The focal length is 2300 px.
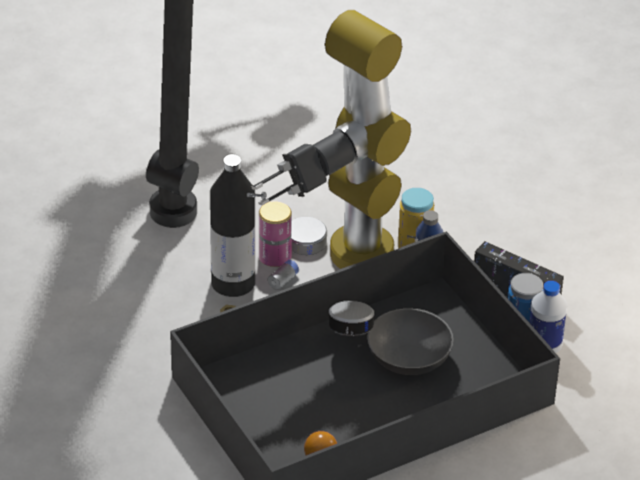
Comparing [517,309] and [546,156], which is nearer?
[517,309]

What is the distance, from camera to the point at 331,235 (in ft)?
15.223

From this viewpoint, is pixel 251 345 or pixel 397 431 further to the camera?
pixel 251 345

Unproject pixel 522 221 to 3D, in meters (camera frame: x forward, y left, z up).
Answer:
(4.684, -0.413, 0.038)

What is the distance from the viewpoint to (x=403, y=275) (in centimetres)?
448.2

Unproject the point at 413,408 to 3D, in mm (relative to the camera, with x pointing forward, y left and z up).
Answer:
(4276, -174, -313)

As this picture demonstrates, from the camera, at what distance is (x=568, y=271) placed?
4573 millimetres

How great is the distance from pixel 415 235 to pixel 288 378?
1.406 feet

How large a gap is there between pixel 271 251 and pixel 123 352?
0.373m

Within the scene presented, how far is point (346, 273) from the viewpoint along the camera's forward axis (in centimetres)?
439.3

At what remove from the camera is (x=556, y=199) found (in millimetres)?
4738

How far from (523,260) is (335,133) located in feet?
1.544

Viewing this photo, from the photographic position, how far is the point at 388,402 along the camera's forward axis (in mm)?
4286

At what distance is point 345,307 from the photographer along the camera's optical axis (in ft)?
14.281

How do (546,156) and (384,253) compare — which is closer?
(384,253)

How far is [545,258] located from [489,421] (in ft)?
1.638

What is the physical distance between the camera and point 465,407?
4.161 meters
